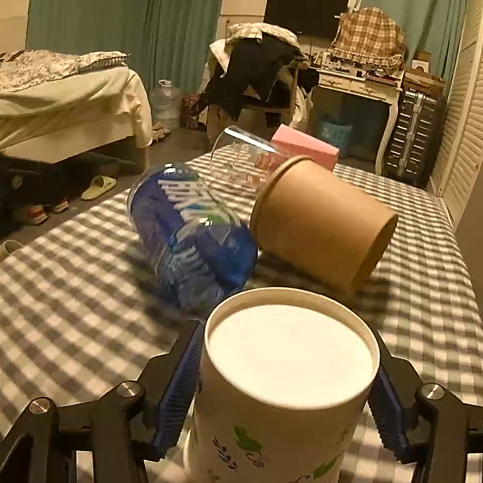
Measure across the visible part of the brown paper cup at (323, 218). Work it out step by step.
Real span ≈ 7.1 cm
Edges: (294, 265), (346, 182)
Span in the image = √((346 - 294)² + (265 - 182)²) = 98 px
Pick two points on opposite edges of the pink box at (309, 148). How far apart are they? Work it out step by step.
Real span ≈ 9.9 cm
Edges: (275, 133), (337, 160)
Span in the image = √((337 - 275)² + (160 - 133)²) = 68 px
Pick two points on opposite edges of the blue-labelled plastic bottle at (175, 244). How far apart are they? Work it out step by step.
Real span ≈ 5.9 cm
Edges: (149, 265), (225, 206)
Span in the image = √((225 - 149)² + (265 - 206)²) = 96 px
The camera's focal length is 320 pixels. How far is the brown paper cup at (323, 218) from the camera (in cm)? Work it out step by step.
Depth = focal length · real span / span in the image = 320 · 7.1 / 98 = 23.2 cm
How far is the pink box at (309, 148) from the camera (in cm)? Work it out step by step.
Depth = focal length · real span / span in the image = 320 · 9.9 / 68 = 46.6 cm
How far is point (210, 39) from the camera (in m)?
2.705
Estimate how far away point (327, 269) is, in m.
0.217
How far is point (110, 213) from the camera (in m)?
0.289
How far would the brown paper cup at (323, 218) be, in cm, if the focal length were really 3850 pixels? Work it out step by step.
Depth = focal length · real span / span in the image = 3850 · 7.1 / 98 = 278.9 cm
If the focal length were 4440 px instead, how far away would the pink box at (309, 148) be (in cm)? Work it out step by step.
Depth = focal length · real span / span in the image = 4440 · 9.9 / 68 = 646.4 cm
